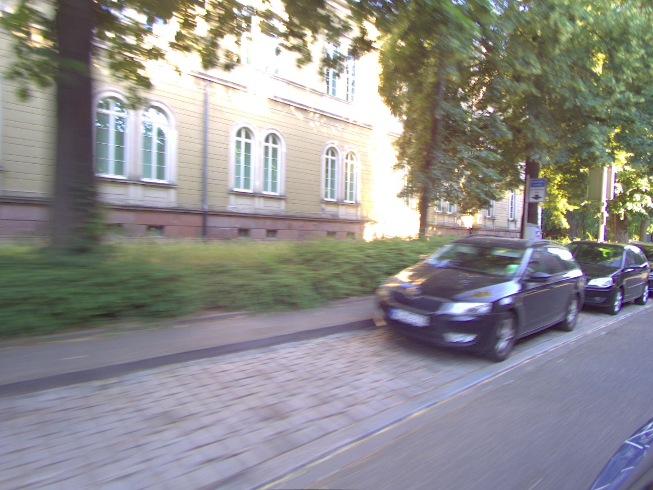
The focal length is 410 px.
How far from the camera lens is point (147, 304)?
16.8ft

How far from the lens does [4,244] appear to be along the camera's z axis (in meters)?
4.73

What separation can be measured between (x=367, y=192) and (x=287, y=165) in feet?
22.5

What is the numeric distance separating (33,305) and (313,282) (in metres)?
4.06

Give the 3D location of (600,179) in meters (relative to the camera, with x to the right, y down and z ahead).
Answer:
(12.67, -2.91, 19.17)

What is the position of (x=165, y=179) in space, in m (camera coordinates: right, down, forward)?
(-7.25, -2.85, 17.90)

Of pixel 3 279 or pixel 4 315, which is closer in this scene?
pixel 4 315

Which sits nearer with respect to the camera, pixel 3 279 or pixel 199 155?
pixel 3 279

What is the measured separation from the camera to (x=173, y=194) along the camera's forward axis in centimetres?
1794

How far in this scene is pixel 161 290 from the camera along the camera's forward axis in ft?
16.8

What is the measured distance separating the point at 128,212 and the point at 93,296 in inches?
531

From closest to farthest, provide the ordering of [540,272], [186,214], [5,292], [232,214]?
[5,292]
[540,272]
[186,214]
[232,214]

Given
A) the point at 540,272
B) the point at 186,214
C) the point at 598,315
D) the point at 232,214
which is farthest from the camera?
the point at 232,214

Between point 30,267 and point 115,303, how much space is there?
0.93 meters

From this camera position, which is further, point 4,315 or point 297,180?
point 297,180

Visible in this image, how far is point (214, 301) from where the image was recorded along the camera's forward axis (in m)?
5.93

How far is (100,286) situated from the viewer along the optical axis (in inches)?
183

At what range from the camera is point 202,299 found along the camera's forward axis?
5604 millimetres

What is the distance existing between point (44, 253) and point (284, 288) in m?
3.19

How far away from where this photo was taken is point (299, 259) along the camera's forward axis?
25.4ft

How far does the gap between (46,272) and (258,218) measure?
16.8 m

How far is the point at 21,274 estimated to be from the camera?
4.18 meters

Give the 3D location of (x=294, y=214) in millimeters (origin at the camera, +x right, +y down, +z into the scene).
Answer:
(-1816, -1649, 22694)
